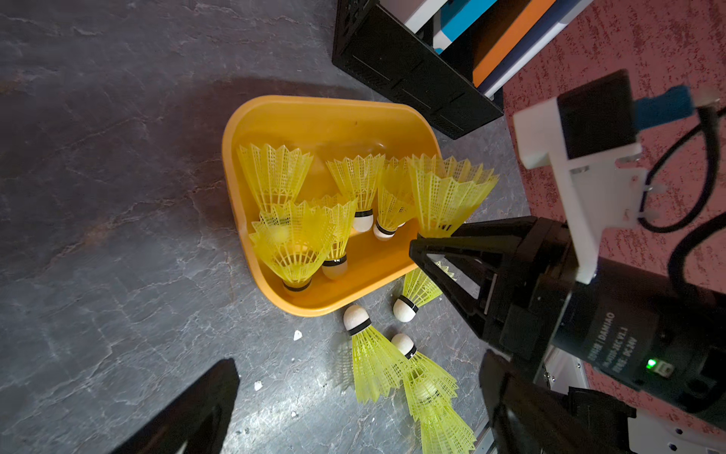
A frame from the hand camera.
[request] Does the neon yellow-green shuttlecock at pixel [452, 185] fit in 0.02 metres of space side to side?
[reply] Nope.
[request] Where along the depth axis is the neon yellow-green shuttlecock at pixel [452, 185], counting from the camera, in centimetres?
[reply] 17.0 centimetres.
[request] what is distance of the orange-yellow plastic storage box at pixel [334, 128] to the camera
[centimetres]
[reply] 27.2 centimetres.
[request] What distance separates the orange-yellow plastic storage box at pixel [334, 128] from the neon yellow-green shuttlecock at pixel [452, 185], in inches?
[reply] 6.0 inches.
